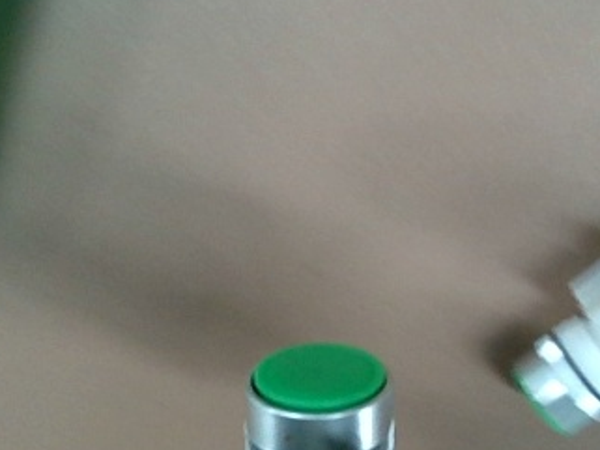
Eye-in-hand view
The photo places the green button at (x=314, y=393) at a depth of 129 mm.
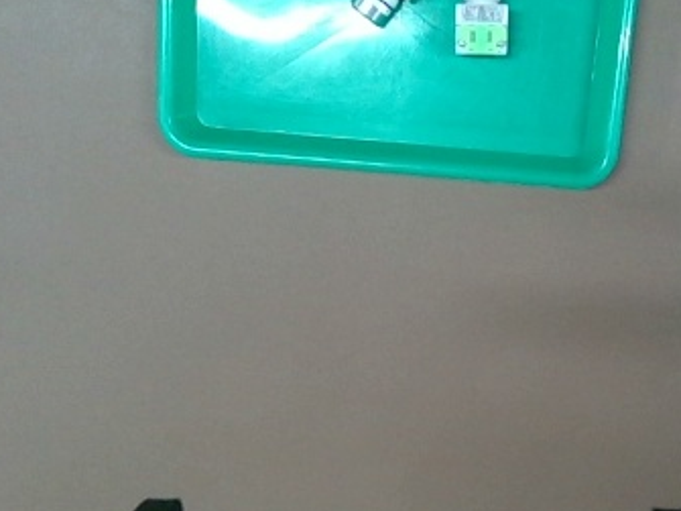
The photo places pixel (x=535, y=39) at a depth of 569 mm.
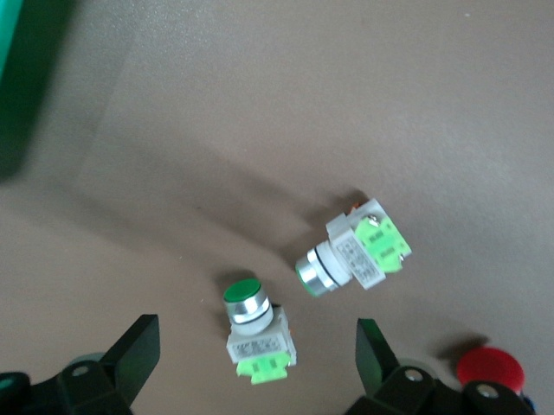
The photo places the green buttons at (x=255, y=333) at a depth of 210 mm.
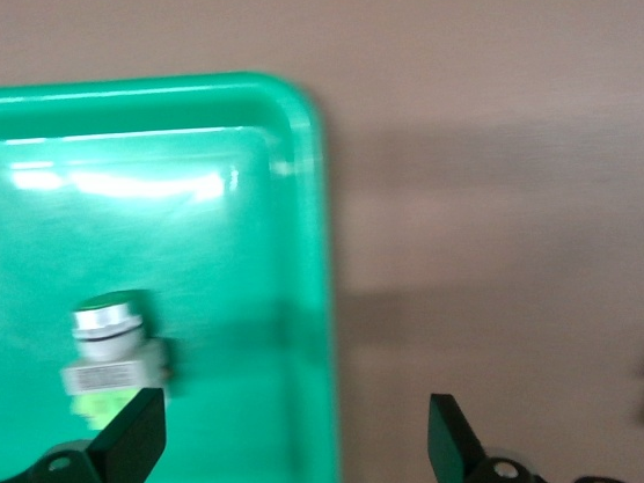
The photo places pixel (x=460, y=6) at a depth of 216 mm.
